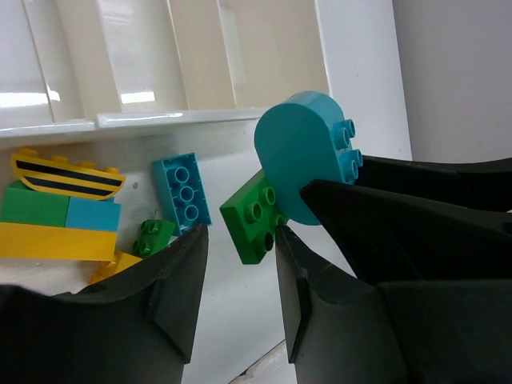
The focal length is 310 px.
1. Suppose the yellow brick seen at (x=22, y=240) gets packed so it sits right over the green brick seen at (x=251, y=215). In the photo, does the yellow brick seen at (x=22, y=240) move left or right?
Right.
2. The gripper is over the yellow brick seen at (x=22, y=240) and must go to the green brick seen at (x=251, y=215). Which way across the image should it move, right or left?
Right.
